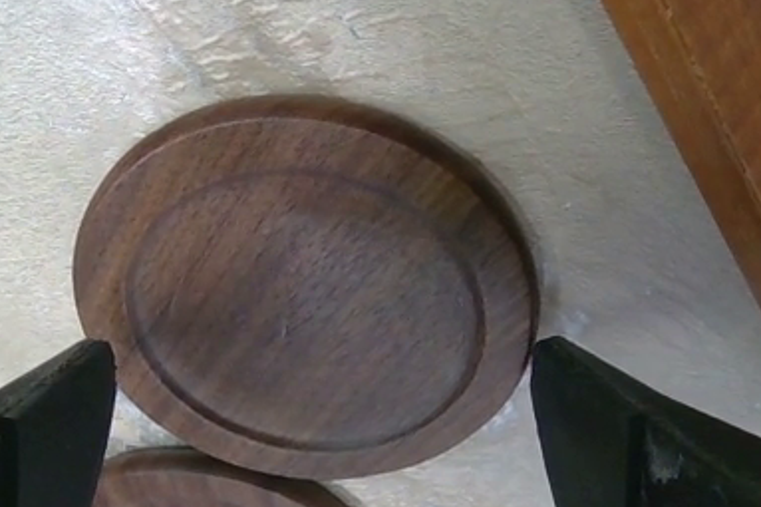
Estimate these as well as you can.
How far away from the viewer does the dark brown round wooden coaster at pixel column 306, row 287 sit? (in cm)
It's about 14.6 cm away.
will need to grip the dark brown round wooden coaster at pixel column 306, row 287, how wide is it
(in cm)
It measures about 8.7 cm.
